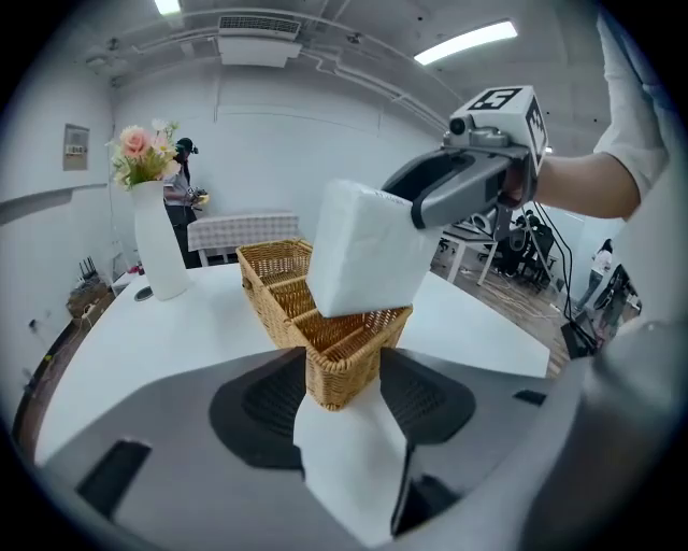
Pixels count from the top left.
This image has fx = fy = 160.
Input: I need to know: is the surface at (404,156) nearer the camera than the surface at (245,308) is? Format: JSON
Output: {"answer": false}
Input: Depth reading at the surface at (292,361)? (Unit: centimeters) Format: JSON
Output: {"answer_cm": 8.4}
Input: Looking at this photo, what's the depth of the surface at (248,243)? (Unit: centimeters) Format: JSON
Output: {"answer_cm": 132.2}
